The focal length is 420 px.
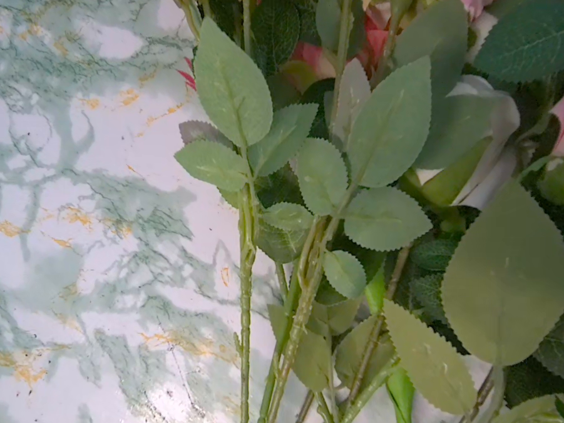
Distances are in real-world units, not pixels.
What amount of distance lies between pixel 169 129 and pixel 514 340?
0.234 metres

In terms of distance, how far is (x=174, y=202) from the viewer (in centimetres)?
28.9

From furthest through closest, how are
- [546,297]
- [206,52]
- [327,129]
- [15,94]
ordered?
[15,94], [327,129], [206,52], [546,297]

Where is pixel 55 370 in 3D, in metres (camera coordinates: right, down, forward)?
(-0.169, 0.111, 0.285)

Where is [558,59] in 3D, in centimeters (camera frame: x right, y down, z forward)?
(11.1, -5.6, 19.6)

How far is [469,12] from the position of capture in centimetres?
21.4

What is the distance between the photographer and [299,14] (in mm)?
246

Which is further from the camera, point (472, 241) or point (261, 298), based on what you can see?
point (261, 298)

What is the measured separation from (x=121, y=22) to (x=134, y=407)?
264 mm

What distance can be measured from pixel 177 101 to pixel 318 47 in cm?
11.0

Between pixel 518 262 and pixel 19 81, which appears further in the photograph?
pixel 19 81

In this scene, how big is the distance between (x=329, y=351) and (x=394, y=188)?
0.299 ft

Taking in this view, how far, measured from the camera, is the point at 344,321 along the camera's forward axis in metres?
0.244

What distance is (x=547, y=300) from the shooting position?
181 mm

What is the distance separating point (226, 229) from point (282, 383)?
101mm

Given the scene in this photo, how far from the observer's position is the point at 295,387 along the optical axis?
256 millimetres

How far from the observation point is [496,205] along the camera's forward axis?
7.33 inches

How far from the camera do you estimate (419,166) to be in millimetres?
217

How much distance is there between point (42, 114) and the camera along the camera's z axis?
12.62 inches

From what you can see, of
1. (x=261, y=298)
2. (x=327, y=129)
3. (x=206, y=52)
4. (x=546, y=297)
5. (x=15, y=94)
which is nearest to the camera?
(x=546, y=297)

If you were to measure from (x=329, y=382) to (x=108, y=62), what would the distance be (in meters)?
0.263

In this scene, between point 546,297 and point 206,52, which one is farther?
point 206,52

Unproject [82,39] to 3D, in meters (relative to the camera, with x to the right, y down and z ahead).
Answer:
(-0.155, -0.123, 0.324)
